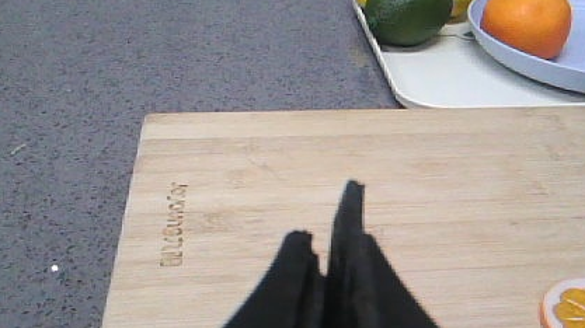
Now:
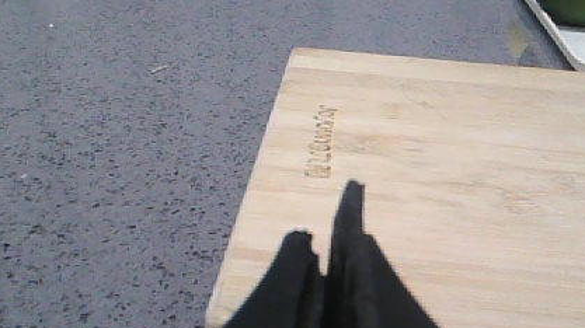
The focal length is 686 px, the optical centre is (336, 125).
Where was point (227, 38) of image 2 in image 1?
[83, 100]
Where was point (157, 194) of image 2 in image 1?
[30, 296]
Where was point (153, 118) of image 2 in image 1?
[18, 210]
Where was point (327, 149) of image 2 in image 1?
[179, 232]
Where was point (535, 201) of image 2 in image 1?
hidden
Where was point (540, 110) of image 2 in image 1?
[362, 158]
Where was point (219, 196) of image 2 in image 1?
[87, 290]
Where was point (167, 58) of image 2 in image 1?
[25, 133]
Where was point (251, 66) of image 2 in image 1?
[108, 132]
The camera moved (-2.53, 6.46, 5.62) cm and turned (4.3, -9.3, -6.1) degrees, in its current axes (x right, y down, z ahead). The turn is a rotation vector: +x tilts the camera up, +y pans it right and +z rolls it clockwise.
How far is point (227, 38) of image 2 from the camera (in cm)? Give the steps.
Same point in image 1: (83, 100)
Lens distortion: small
Without the rotation = (83, 100) rotated by (-4.3, 9.3, 6.1) degrees = (205, 132)
Parallax in y = 132 - 38 = 94 px
Pixels from centre = 132 - 125 = 7 px
Depth = (focal length * move down - pixels from centre * move ahead) / parallax = (686 * 6.46 - 7 * 5.62) / 94 = (4431.56 - 39.34) / 94 = 4392.22 / 94 = 46.7 cm
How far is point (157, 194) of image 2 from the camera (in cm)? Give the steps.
Same point in image 1: (30, 296)
Lens distortion: small
Without the rotation = (30, 296) rotated by (-4.3, 9.3, 6.1) degrees = (133, 313)
Parallax in y = 313 - 194 = 119 px
Pixels from centre = 313 - 125 = 188 px
Depth = (focal length * move down - pixels from centre * move ahead) / parallax = (686 * 6.46 - 188 * 5.62) / 119 = (4431.56 - 1056.56) / 119 = 3375 / 119 = 28.4 cm
